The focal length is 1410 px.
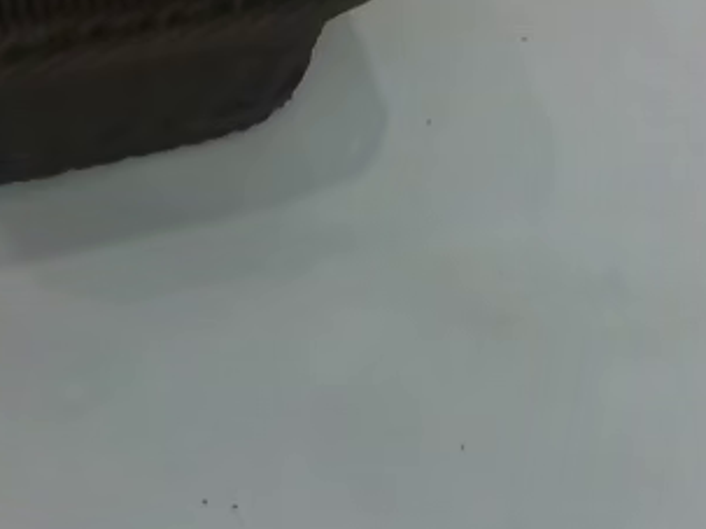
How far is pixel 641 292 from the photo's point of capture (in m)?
0.511

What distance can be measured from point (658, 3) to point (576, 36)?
0.041 m

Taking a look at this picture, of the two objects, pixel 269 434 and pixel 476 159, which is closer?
pixel 269 434

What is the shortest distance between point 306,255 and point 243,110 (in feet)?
0.184

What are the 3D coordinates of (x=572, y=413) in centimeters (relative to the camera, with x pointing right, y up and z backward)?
(7.4, -5.1, -48.1)

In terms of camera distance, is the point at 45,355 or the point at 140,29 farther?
the point at 45,355

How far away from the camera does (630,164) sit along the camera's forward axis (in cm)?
54.2

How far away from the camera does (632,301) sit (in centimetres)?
50.8

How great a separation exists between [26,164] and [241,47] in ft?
0.298

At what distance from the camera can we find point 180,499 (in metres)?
0.449

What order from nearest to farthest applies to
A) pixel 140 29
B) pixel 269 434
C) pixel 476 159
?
pixel 140 29
pixel 269 434
pixel 476 159

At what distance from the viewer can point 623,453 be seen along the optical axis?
475 mm

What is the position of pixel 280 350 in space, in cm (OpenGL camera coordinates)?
(-2.5, -2.9, -48.2)

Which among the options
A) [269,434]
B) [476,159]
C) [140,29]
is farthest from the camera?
[476,159]

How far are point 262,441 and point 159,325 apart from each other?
0.056 metres

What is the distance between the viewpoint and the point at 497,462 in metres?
0.468

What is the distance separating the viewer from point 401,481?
46.0 centimetres

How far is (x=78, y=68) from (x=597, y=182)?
21.6 cm

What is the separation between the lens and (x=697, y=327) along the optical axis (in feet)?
1.658

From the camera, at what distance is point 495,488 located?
463 mm

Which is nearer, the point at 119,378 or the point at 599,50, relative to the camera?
the point at 119,378

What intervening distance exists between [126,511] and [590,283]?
18.4 centimetres

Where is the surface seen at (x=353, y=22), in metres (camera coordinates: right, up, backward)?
(0.000, 0.096, -0.566)
